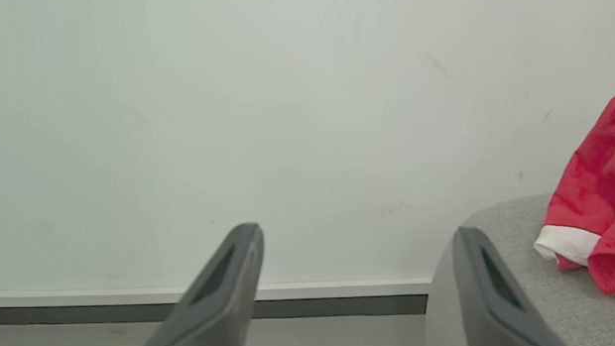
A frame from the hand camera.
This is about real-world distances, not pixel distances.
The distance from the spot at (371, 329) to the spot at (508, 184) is 0.331 metres.
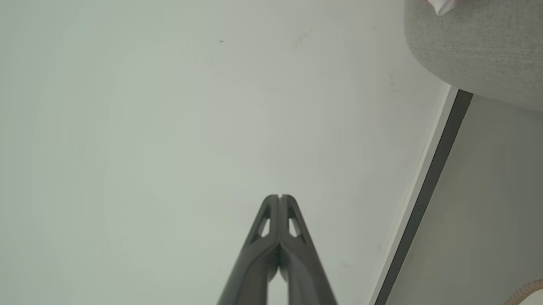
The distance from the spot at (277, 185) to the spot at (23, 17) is 0.643 metres.
